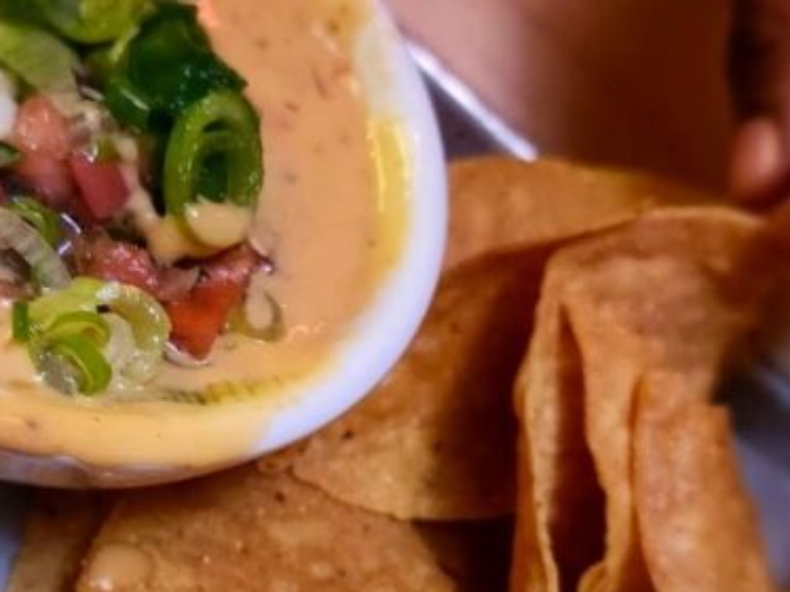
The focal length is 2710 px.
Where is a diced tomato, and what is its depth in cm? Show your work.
Location: (212, 301)
Edges: (180, 347), (248, 246)
Size in the image = sqrt((248 - 180)^2 + (347 - 246)^2) = 122 px
Real size ≈ 1.8 cm
Depth = focal length * real size / size in the image = 2710 * 1.8 / 122 = 40.0 cm
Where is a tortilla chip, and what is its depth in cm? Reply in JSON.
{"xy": [592, 409], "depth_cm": 43.6}
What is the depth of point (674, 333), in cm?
46.5
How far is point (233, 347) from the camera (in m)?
0.395
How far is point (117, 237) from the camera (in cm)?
39.1
